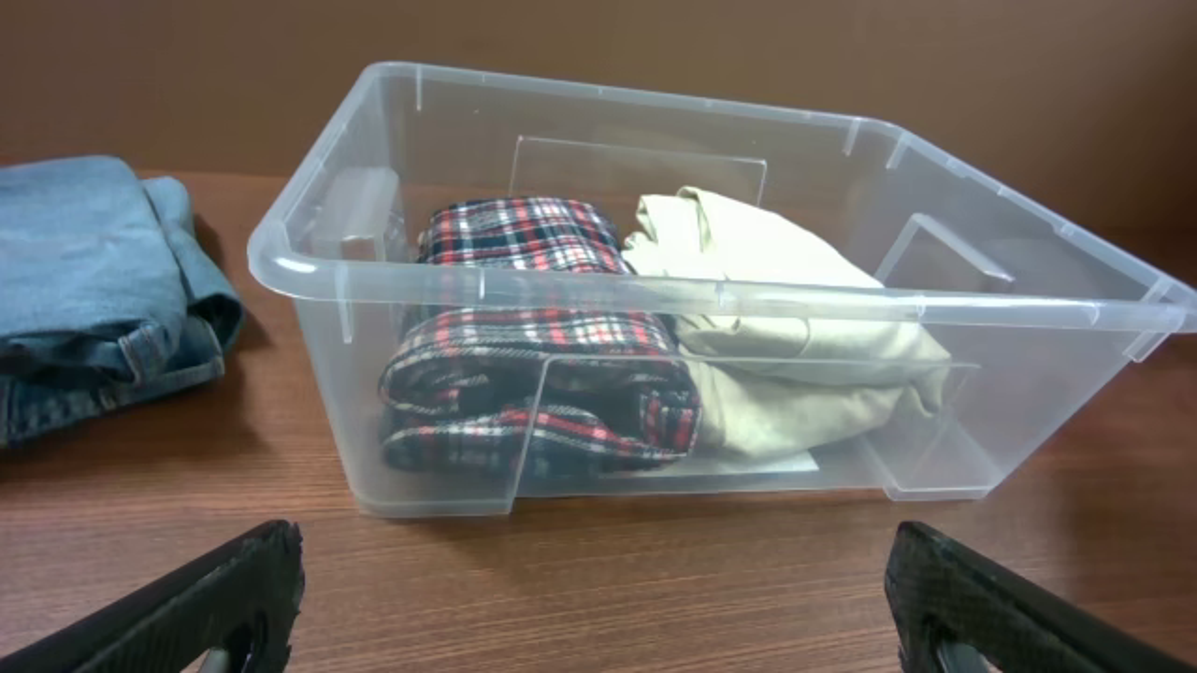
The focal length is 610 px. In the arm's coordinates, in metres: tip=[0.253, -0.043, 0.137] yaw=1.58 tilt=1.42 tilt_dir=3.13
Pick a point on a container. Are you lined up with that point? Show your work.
Container: at (728, 296)
Spot straight below the gripper: below the picture
Offset right in the picture: about 0.046 m
Offset up in the picture: about 0.118 m
Picture right, in the arm's axes = (cos(yaw), sin(yaw)) = (cos(1.58), sin(1.58)) = (-0.009, 1.000)
Picture up, in the arm's axes = (-sin(yaw), cos(yaw)) = (-1.000, -0.009)
Move = offset right * picture right + offset up * picture up = 0.046 * (-0.009, 1.000) + 0.118 * (-1.000, -0.009) = (-0.118, 0.045) m
Target = tip + move = (0.253, -0.043) + (-0.118, 0.045) = (0.135, 0.002) m
Distance to move = sqrt((-0.118)^2 + 0.045^2) = 0.126 m
Lined up (within 0.02 m)? 0.126 >= 0.02, so no
